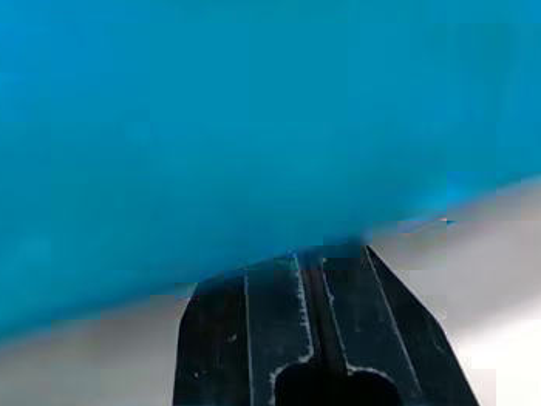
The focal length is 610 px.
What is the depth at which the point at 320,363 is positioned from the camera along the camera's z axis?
6.5 centimetres

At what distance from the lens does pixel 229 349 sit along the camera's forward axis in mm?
66

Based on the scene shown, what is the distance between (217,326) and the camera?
2.70 inches

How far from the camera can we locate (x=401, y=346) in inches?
2.63

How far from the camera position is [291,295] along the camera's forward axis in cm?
7.2

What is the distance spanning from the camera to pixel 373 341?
0.219 feet

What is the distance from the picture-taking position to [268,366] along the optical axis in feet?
0.208
